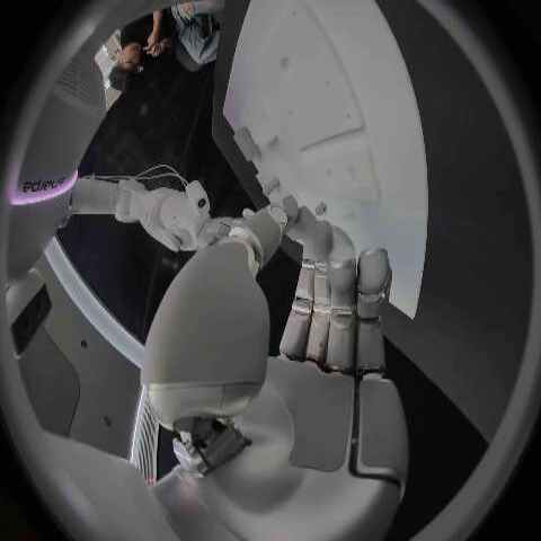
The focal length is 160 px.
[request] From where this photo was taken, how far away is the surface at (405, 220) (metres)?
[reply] 0.117 m
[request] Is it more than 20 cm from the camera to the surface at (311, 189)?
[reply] Yes
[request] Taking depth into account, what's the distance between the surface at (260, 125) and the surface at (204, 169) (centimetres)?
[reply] 117.8 cm
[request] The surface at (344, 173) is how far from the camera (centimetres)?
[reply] 15.0 cm
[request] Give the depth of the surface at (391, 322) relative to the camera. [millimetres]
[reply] 263 mm
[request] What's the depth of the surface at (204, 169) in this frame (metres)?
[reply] 1.133 m
